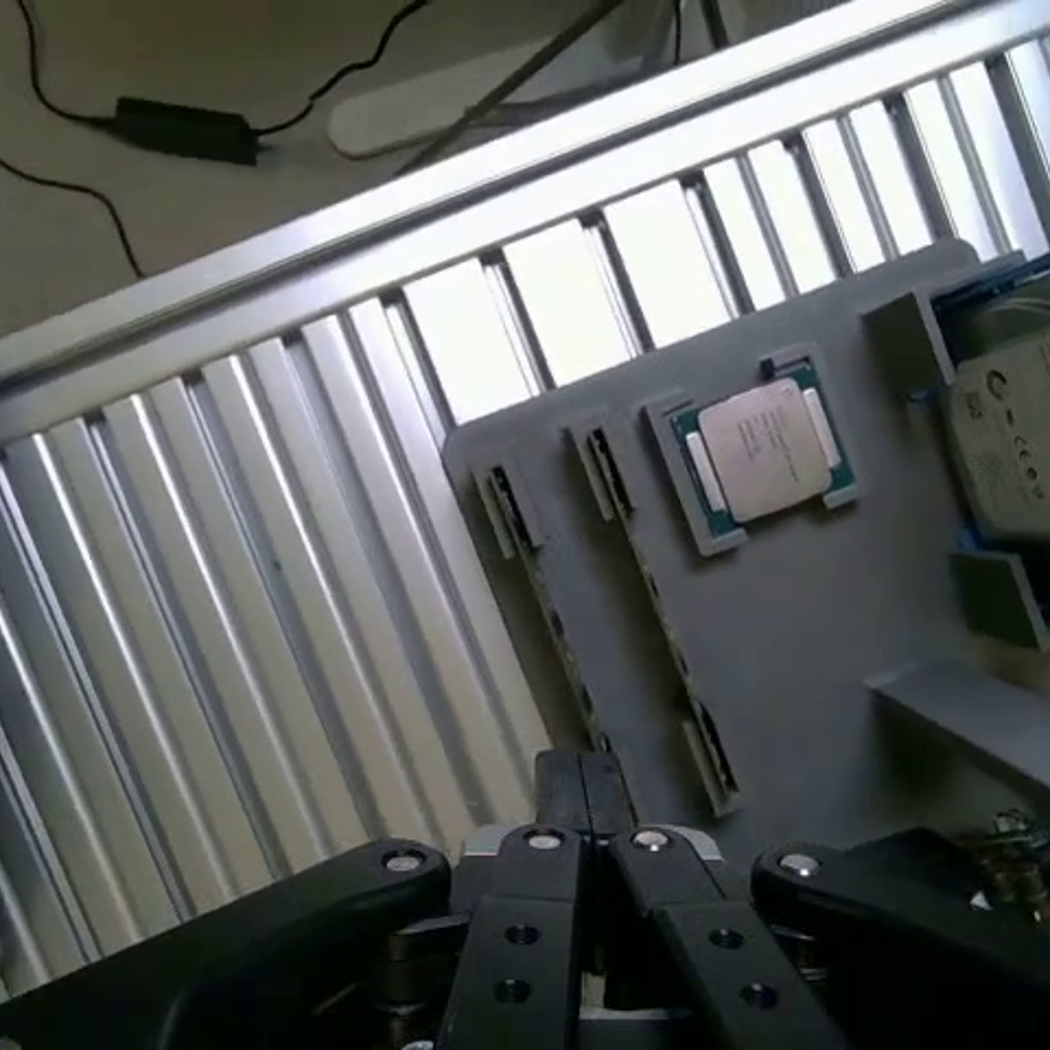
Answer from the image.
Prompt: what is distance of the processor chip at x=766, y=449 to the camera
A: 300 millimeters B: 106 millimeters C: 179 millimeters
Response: A

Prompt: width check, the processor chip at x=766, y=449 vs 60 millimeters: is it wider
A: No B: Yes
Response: A

